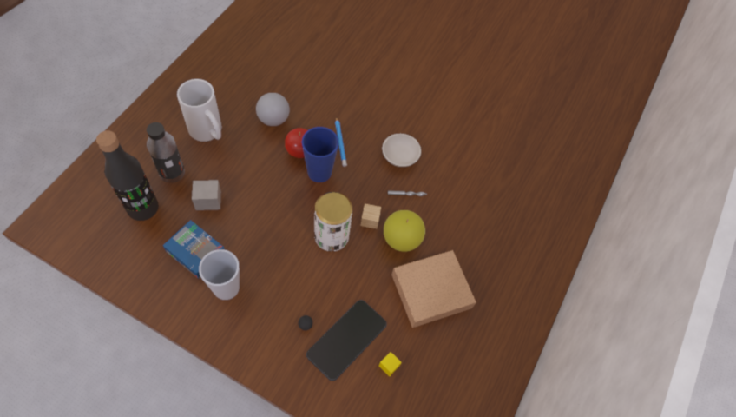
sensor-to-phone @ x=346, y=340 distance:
3.4 feet
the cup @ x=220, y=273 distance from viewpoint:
3.5 feet
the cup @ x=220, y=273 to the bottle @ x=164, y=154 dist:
0.8 feet
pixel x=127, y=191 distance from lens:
3.4 feet
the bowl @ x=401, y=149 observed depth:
4.1 feet
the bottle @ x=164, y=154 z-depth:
3.6 feet
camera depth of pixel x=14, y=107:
6.5 feet
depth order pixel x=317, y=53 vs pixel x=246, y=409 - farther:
pixel x=246, y=409
